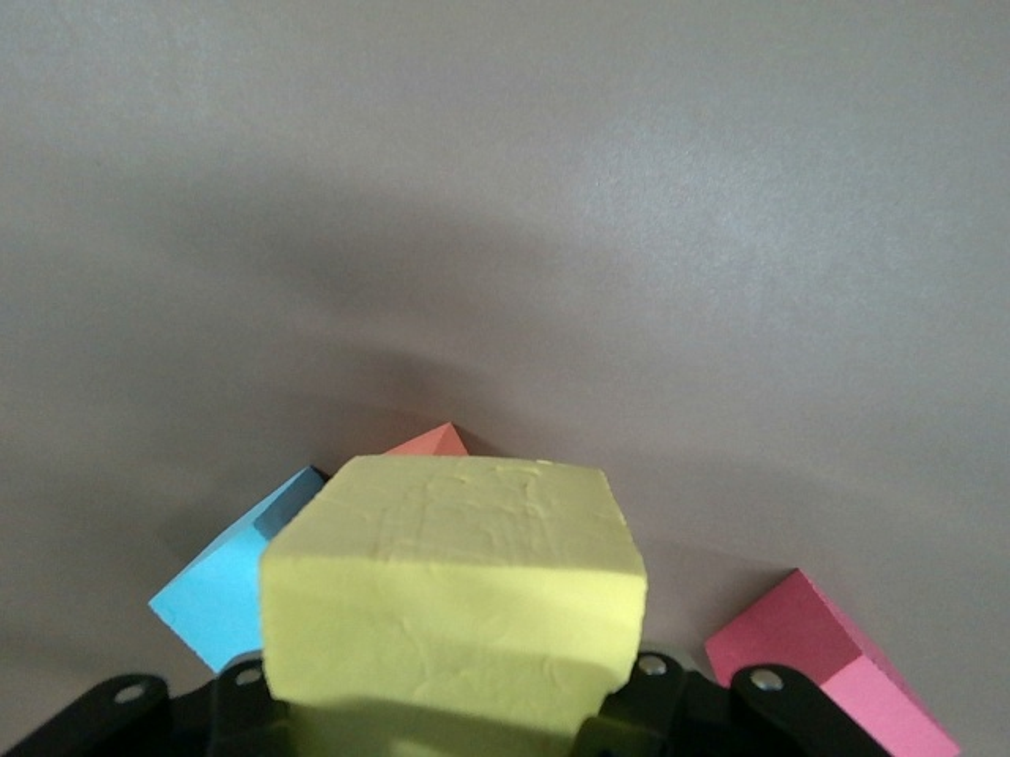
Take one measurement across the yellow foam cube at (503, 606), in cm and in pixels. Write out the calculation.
True span: about 6.2 cm
Edge pixels: (262, 606), (643, 606)
Span in pixels = 643 - 262 = 381 px
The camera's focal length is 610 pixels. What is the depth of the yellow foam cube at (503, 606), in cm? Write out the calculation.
Distance = focal length * true span / span in pixels = 610 * 6.2 / 381 = 9.9 cm
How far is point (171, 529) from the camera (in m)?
0.298
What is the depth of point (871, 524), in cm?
27.2
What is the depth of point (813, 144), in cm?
23.5
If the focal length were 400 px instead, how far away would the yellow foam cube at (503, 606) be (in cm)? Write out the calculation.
Distance = focal length * true span / span in pixels = 400 * 6.2 / 381 = 6.5 cm
